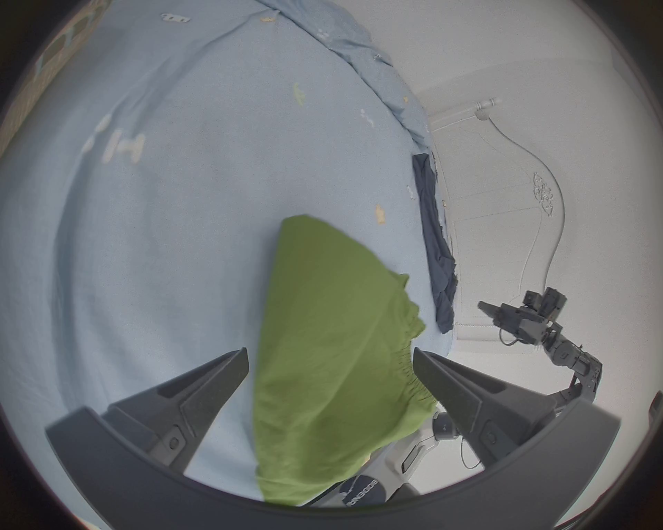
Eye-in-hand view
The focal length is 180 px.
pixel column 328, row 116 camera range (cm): 23
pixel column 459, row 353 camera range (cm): 72
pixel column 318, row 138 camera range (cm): 21
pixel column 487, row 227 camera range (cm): 70
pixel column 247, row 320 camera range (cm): 13
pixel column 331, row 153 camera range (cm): 22
